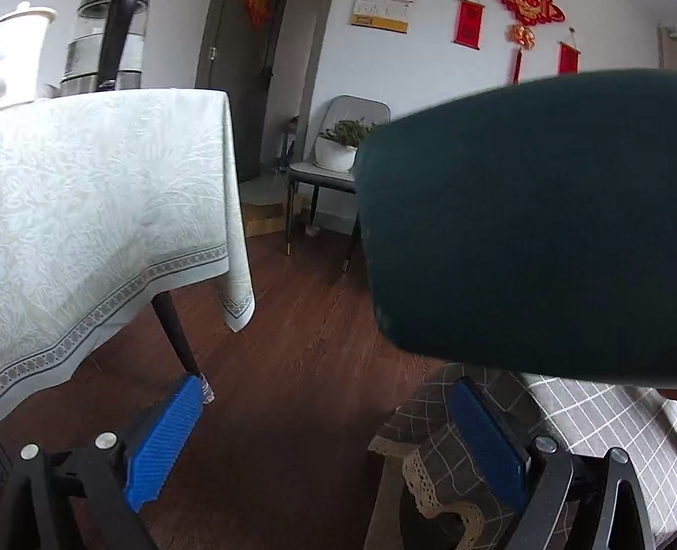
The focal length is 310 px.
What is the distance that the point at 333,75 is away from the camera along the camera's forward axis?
147.9 centimetres

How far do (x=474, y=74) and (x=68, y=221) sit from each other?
70.27 inches

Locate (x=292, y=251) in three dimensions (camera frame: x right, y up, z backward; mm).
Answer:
(-228, 117, -1526)

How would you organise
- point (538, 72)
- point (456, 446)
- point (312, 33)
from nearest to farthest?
point (456, 446)
point (538, 72)
point (312, 33)

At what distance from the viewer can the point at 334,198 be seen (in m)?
1.768

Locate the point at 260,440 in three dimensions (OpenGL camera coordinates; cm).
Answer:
(-18.6, -39.8, -65.5)

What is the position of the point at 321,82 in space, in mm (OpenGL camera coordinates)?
(-83, 1090, -1509)

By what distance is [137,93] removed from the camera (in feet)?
0.780

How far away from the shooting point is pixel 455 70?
130.7 centimetres

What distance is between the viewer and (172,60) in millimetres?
1359

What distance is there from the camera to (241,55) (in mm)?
1865

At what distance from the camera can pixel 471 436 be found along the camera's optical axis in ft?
0.293

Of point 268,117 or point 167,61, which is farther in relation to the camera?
point 268,117

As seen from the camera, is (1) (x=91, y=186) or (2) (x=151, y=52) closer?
(1) (x=91, y=186)

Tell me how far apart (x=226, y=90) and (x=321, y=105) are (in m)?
0.912

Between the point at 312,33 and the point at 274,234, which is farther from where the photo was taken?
the point at 312,33

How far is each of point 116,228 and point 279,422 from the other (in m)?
0.618

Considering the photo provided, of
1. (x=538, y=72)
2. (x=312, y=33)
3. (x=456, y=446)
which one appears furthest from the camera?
(x=312, y=33)

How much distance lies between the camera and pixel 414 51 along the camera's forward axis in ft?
4.301

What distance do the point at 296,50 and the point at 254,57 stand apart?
39.3 centimetres

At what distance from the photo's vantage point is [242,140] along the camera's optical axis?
234.0 cm

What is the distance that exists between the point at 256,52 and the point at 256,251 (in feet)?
5.872

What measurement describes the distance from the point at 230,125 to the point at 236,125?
215.1cm
